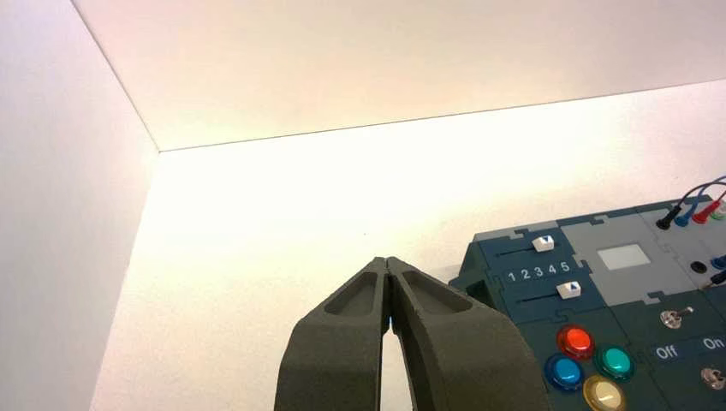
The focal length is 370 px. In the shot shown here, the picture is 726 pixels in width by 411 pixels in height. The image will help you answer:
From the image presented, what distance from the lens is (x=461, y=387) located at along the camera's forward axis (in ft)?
0.23

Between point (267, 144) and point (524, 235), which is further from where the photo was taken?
point (267, 144)

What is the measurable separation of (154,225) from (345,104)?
369 millimetres

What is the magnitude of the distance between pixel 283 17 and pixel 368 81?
0.17 m

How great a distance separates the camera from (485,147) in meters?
0.63

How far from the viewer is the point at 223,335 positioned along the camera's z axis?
45.6cm

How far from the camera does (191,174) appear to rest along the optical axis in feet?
2.07

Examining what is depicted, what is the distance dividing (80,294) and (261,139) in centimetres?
36.3

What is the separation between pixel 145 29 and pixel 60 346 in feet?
1.39

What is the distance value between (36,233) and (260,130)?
369 millimetres

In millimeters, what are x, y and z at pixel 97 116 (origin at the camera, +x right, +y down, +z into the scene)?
(-367, -127, 509)

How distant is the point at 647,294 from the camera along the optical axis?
367mm

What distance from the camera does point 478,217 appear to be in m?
0.54

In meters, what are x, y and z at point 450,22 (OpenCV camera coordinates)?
(0.137, -0.286, 0.571)

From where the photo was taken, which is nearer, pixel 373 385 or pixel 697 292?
pixel 373 385

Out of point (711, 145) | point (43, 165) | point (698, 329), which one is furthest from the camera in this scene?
point (711, 145)

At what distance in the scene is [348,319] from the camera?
0.284ft

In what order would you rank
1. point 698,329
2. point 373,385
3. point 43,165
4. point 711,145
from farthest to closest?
1. point 711,145
2. point 43,165
3. point 698,329
4. point 373,385

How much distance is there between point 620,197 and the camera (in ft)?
1.80

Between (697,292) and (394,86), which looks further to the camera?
(394,86)

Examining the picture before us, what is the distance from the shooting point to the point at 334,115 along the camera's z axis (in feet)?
2.20

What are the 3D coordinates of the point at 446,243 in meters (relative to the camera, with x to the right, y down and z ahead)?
(0.118, 0.051, 0.519)
